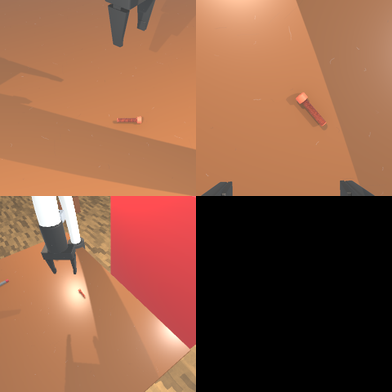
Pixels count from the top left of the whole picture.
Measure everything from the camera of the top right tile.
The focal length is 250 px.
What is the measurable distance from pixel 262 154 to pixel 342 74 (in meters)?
0.13

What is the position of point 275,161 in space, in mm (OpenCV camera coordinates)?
(-23, 76, 302)

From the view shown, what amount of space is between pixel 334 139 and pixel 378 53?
0.372 feet

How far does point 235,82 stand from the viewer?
0.962ft

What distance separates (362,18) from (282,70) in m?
0.11

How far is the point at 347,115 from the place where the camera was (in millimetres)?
301

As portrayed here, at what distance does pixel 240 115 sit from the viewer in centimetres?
29.6

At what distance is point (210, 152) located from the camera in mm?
298

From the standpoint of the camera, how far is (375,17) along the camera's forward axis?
0.29 meters

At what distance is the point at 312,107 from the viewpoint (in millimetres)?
292

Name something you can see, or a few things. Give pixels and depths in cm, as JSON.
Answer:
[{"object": "bolt", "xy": [310, 108], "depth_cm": 28.9}]

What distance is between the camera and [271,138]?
11.80 inches

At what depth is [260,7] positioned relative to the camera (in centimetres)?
28.7

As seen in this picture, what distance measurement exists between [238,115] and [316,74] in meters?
0.10

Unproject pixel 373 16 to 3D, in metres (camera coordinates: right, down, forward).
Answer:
(0.092, -0.095, 0.293)
